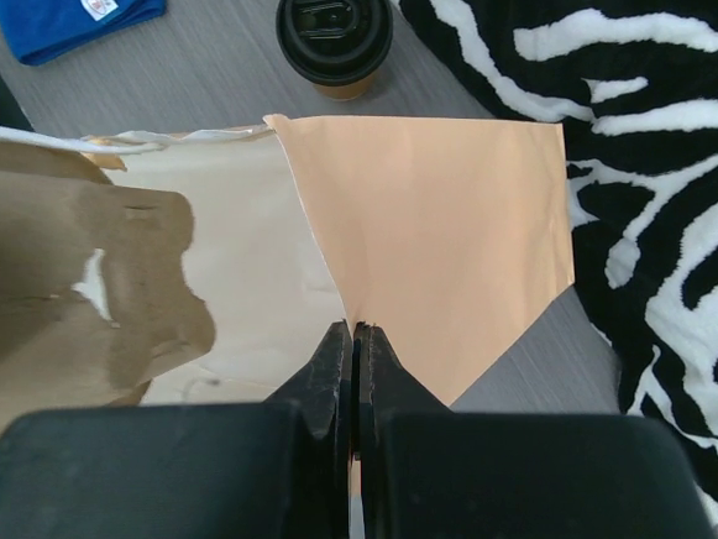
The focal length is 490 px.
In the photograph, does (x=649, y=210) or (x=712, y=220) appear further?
(x=649, y=210)

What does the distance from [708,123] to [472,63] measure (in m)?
0.197

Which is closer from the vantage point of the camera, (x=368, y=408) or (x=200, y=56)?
(x=368, y=408)

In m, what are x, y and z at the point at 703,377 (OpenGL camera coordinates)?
(0.277, -0.087, -0.378)

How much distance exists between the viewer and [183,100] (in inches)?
18.24

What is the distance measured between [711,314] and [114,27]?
1.845 feet

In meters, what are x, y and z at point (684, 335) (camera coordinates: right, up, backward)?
(0.257, -0.052, -0.374)

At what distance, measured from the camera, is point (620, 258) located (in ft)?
1.294

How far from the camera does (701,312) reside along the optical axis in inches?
13.72

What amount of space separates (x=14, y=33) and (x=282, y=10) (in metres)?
0.270

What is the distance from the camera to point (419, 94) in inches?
18.01

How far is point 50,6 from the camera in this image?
445 mm

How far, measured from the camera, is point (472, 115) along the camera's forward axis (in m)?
0.457

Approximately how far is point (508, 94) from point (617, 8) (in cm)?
11.9

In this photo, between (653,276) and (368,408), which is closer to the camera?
(368,408)

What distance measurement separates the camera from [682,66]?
0.300 meters

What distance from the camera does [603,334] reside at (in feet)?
1.463

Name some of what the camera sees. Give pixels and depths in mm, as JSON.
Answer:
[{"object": "takeout coffee", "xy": [334, 30], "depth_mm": 356}]
